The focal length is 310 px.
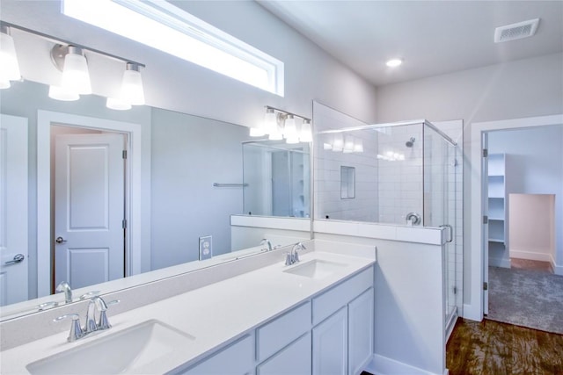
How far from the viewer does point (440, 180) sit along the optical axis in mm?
2949

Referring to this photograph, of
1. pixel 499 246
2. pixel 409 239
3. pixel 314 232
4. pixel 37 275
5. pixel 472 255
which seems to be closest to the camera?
pixel 37 275

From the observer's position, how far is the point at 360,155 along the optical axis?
3.31 metres

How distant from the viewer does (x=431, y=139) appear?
107 inches

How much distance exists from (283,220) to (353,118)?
1548 mm

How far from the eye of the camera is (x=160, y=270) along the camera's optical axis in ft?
5.17

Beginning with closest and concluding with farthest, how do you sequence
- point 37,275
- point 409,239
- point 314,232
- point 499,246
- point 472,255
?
point 37,275, point 409,239, point 314,232, point 472,255, point 499,246

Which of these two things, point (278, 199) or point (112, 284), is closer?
point (112, 284)

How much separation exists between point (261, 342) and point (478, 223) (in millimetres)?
2887

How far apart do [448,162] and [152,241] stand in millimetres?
2978

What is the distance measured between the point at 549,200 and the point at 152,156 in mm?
6343

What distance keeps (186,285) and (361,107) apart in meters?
2.80

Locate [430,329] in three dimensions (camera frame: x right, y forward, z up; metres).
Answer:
(1.04, 2.13, -0.99)

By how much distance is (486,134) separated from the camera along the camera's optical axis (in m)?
3.31

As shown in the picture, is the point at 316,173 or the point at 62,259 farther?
the point at 316,173

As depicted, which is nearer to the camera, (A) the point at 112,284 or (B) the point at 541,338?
(A) the point at 112,284

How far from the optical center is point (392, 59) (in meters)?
3.04

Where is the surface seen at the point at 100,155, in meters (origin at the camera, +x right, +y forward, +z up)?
(-0.82, 1.39, 0.15)

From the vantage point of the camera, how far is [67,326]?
121 centimetres

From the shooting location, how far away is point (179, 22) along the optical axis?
171 centimetres

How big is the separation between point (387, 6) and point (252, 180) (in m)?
1.56

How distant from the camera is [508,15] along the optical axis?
2.26 m

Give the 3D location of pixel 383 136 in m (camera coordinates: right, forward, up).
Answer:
(1.17, 3.50, 0.58)
